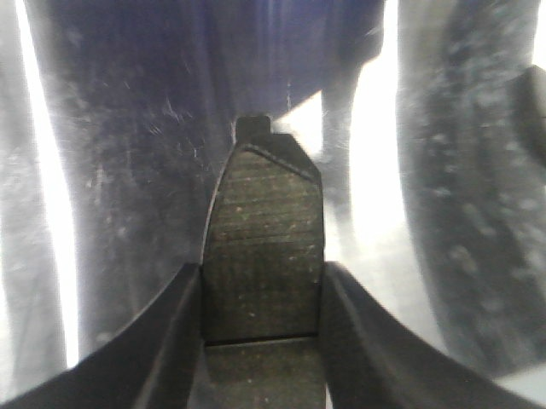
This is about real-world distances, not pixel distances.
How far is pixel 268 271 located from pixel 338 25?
12.05 inches

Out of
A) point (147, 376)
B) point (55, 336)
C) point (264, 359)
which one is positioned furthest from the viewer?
point (55, 336)

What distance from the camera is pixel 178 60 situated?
1.061ft

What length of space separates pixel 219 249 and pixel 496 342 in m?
0.271

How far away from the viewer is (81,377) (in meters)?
0.066

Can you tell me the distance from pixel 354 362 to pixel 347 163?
25.1 centimetres

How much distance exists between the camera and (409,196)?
0.324 meters

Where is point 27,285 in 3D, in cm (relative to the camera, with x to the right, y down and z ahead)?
(-13.9, 6.0, 25.1)

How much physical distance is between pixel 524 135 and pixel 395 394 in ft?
1.236

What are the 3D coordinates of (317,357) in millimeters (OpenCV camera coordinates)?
(15, 47, 115)

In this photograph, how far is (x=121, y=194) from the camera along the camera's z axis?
280 millimetres

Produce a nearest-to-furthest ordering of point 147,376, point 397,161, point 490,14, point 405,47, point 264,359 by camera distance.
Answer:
point 147,376 → point 264,359 → point 397,161 → point 405,47 → point 490,14

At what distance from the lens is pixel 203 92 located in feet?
1.042

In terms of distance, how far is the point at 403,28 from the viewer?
381 millimetres

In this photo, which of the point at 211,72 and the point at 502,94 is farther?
the point at 502,94

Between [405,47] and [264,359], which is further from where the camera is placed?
[405,47]

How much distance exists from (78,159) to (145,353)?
23.7cm

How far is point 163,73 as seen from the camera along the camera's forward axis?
317 mm

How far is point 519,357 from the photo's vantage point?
0.979 feet

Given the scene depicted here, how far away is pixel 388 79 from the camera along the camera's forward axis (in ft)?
1.174

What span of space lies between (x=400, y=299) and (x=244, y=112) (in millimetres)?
176

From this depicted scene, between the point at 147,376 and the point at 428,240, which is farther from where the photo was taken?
the point at 428,240

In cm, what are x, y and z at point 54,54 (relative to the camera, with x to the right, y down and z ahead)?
(-15.0, -9.5, 30.6)
